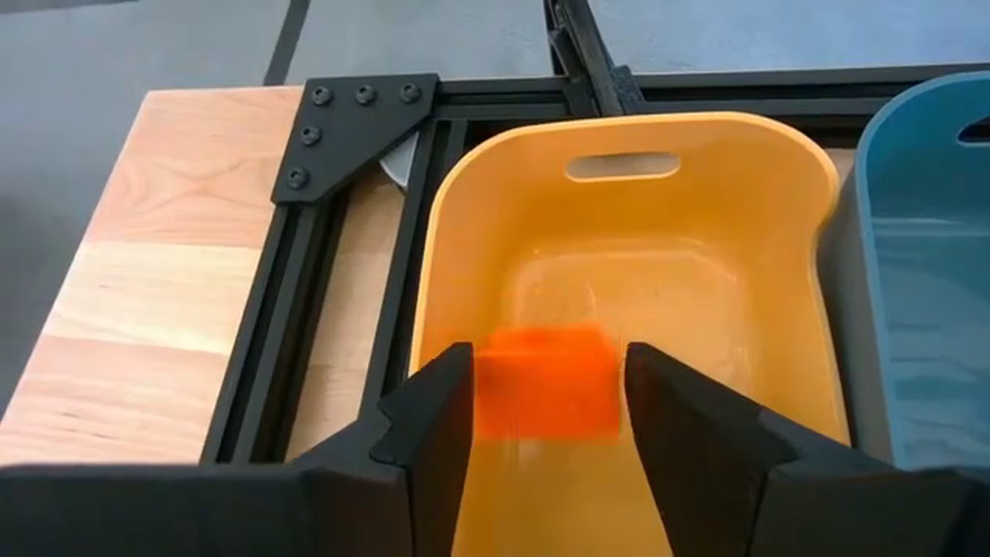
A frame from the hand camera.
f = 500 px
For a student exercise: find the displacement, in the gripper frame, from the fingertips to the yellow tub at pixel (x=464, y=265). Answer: Left: 2.1 centimetres / up: 0.7 centimetres / forward: 5.4 centimetres
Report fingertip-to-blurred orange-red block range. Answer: 0.7 centimetres
